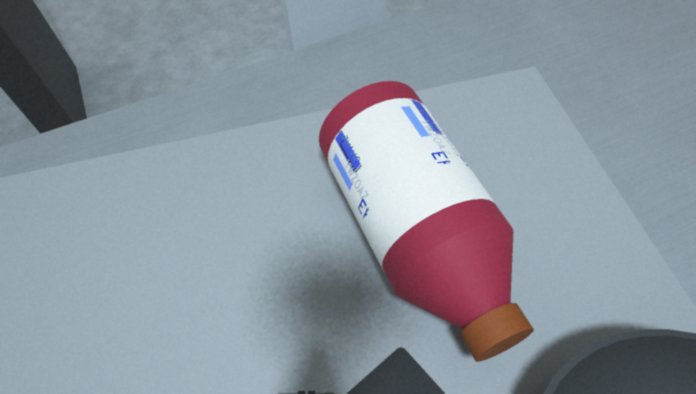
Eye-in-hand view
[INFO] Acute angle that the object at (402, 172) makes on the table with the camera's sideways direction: 67°
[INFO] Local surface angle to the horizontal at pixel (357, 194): 67°
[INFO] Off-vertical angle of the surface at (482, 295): 54°
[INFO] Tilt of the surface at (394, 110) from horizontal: 8°
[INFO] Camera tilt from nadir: 33°
